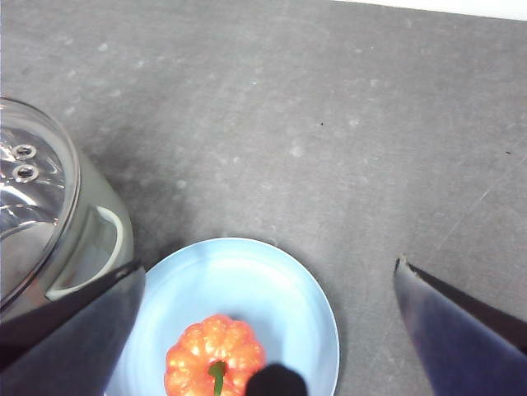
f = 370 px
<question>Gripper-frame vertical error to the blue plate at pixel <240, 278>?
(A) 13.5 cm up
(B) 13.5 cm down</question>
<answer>B</answer>
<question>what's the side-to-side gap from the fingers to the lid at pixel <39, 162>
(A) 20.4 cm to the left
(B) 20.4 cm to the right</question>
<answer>A</answer>
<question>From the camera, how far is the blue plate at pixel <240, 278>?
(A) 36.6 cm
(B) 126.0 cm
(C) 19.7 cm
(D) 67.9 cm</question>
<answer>A</answer>
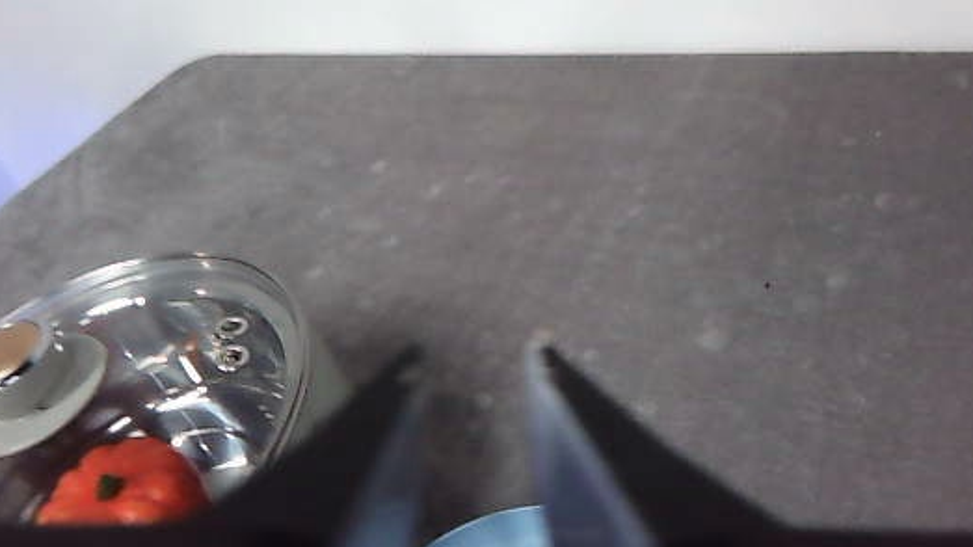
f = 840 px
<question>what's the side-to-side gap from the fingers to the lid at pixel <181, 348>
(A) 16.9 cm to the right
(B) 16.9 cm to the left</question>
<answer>B</answer>
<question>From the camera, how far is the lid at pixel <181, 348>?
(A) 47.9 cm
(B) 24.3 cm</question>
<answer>A</answer>
